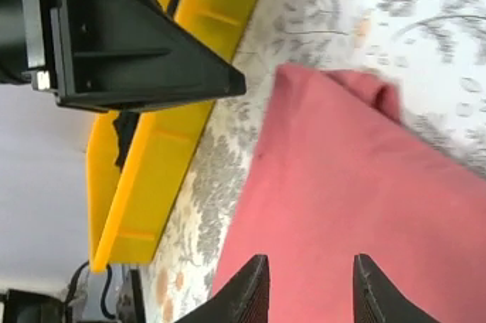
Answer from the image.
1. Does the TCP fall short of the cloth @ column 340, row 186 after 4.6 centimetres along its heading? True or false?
True.
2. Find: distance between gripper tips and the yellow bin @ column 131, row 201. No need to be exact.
0.44 metres.
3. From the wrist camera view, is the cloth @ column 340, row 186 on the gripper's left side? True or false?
False.
